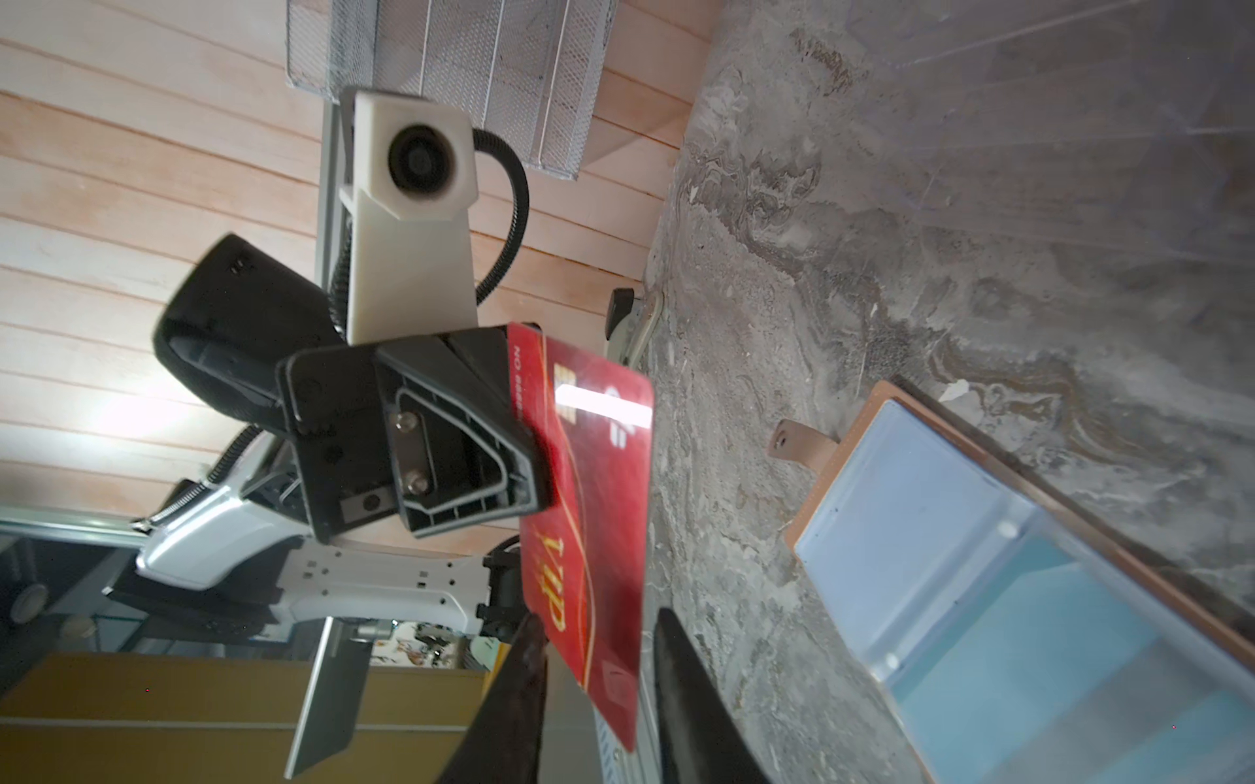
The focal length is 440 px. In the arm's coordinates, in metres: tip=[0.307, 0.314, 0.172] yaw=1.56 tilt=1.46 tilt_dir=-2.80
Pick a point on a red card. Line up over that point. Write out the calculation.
Red card: pixel (591, 490)
Going straight down, the gripper lands at: (1065, 677)
Offset right in the picture ≈ 0.019 m (as if seen from straight overhead; perspective puts the point's pixel left of the landing spot)
Offset up in the picture ≈ 0.021 m
Picture right, in the arm's axes = (cos(yaw), sin(yaw)) = (cos(1.56), sin(1.56)) = (0.011, 1.000)
Picture up, in the arm's axes = (-sin(yaw), cos(yaw)) = (-1.000, 0.011)
Move = offset right · picture right + offset up · picture up = 0.019 · (0.011, 1.000) + 0.021 · (-1.000, 0.011) = (-0.021, 0.019) m
Goal = tip + move = (0.307, 0.314) + (-0.021, 0.019) = (0.286, 0.333) m
Length of the move = √((-0.021)² + 0.019²) = 0.028 m
Lined up already (within 0.02 m)? 0.028 ≥ 0.02, so no
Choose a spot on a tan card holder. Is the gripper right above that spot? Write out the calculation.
Tan card holder: pixel (825, 475)
Going straight down, the gripper lands at: (1065, 677)
Offset right in the picture ≈ -0.057 m
Offset up in the picture ≈ 0.097 m
Picture right, in the arm's axes = (cos(yaw), sin(yaw)) = (cos(1.56), sin(1.56)) = (0.011, 1.000)
Picture up, in the arm's axes = (-sin(yaw), cos(yaw)) = (-1.000, 0.011)
Move = offset right · picture right + offset up · picture up = -0.057 · (0.011, 1.000) + 0.097 · (-1.000, 0.011) = (-0.098, -0.056) m
Goal = tip + move = (0.307, 0.314) + (-0.098, -0.056) = (0.209, 0.258) m
Length of the move = √((-0.098)² + (-0.056)²) = 0.113 m
Lined up (within 0.02 m)? 0.113 ≥ 0.02, so no
